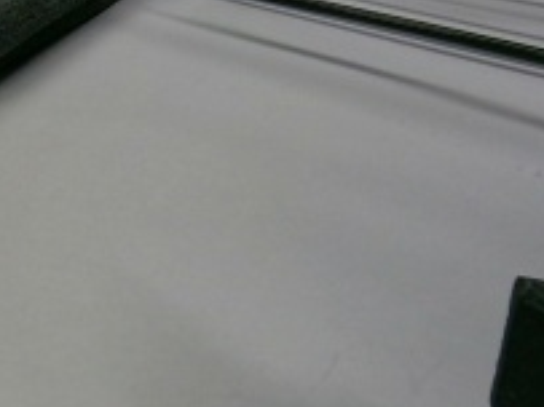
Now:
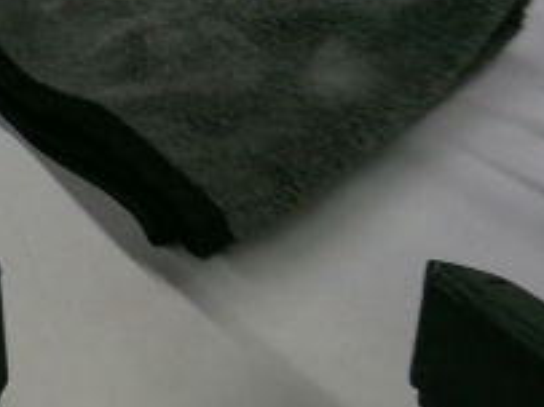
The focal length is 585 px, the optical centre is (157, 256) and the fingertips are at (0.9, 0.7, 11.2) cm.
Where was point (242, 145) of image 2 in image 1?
out of view
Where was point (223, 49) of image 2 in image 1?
out of view
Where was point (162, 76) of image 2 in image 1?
out of view
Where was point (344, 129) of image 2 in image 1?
out of view
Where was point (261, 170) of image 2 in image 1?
out of view
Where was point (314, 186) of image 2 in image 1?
[13, 28]
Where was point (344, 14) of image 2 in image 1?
out of view
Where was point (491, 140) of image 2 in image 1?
[161, 1]
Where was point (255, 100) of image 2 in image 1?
out of view
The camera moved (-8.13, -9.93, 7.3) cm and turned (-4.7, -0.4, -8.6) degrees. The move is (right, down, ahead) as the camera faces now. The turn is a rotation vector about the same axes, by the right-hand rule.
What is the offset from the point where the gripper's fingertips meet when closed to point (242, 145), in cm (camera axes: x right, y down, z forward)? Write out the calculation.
Same point in image 1: out of view, so can't triangulate
Depth ≈ 15.8 cm
Right of the camera = (x - centre x) * depth / focal length = (242 - 157) * 15.8 / 585 = 2.3 cm
Down from the camera = (y - centre y) * depth / focal length = (145 - 256) * 15.8 / 585 = -3.0 cm
Offset = (right, down, depth) - fingertips = (2.3, -3.0, 15.8) - (0.9, 0.7, 11.2) = (1.4, -3.7, 4.6) cm
Is that point where the fingertips would close? no
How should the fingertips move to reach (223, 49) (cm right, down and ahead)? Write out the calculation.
Same point in image 1: out of view, so can't triangulate
Depth ≈ 18.9 cm
Right of the camera = (x - centre x) * depth / focal length = (223 - 157) * 18.9 / 585 = 2.1 cm
Down from the camera = (y - centre y) * depth / focal length = (49 - 256) * 18.9 / 585 = -6.7 cm
Offset = (right, down, depth) - fingertips = (2.1, -6.7, 18.9) - (0.9, 0.7, 11.2) = (1.2, -7.4, 7.7) cm
Is that point where the fingertips would close? no
